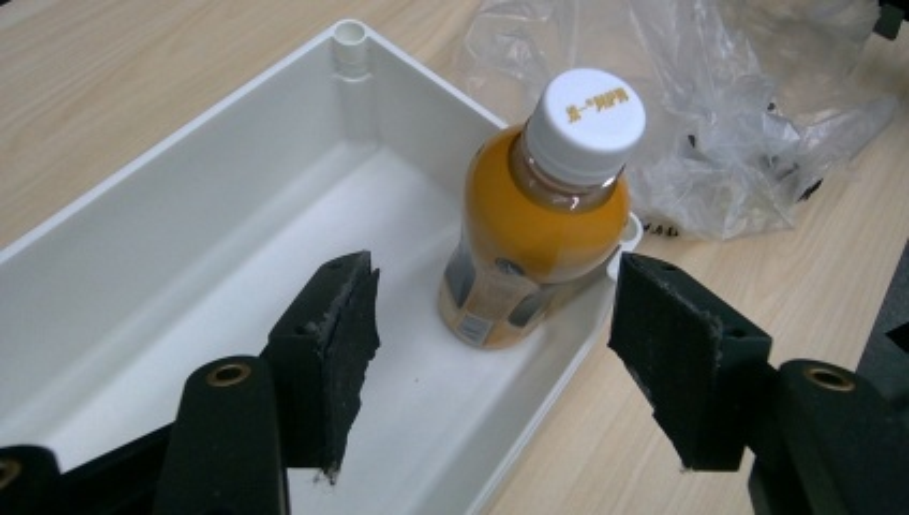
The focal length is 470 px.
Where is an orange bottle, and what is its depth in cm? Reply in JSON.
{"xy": [547, 209], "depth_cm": 14.4}
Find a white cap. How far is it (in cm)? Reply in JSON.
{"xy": [588, 119], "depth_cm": 12.3}
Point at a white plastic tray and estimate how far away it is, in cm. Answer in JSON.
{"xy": [311, 174], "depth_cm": 29.5}
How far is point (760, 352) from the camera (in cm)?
6.8
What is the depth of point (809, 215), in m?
0.326
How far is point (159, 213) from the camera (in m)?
0.222
